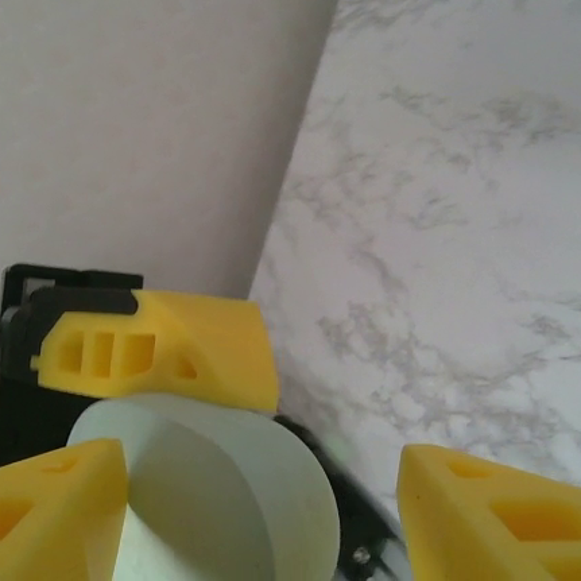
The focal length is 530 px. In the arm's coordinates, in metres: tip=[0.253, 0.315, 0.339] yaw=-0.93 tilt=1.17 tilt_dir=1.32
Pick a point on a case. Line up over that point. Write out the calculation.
Case: at (220, 487)
Spot straight below the gripper: (262, 463)
Gap right in the picture ≈ 0.004 m
Gap up in the picture ≈ -0.004 m
Picture right, in the arm's axes = (cos(yaw), sin(yaw)) = (cos(-0.93), sin(-0.93)) = (0.598, -0.802)
Picture up, in the arm's axes = (-sin(yaw), cos(yaw)) = (0.802, 0.598)
Move = gap right × picture right + gap up × picture up = 0.004 × (0.598, -0.802) + (-0.004) × (0.802, 0.598) = (-0.001, -0.006) m
New position = tip + move = (0.253, 0.315) + (-0.001, -0.006) = (0.252, 0.309) m
Length of the move = √((-0.001)² + (-0.006)²) = 0.006 m
Lined up before the move (within 0.02 m)? 0.006 < 0.02, so yes
